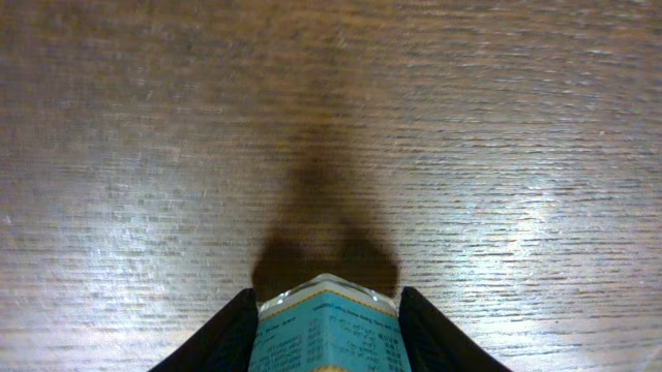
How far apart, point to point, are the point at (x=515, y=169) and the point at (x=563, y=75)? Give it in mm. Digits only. 23
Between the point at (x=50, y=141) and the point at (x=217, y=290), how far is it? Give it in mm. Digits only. 55
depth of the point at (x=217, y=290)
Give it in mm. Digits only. 96
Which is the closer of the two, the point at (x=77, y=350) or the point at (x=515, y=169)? point at (x=515, y=169)
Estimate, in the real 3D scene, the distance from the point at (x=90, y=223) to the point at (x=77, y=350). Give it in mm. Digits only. 52
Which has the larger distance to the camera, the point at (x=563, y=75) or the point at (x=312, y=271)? point at (x=312, y=271)
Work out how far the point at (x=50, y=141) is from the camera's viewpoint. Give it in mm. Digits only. 74
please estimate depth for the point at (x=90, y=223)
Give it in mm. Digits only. 84
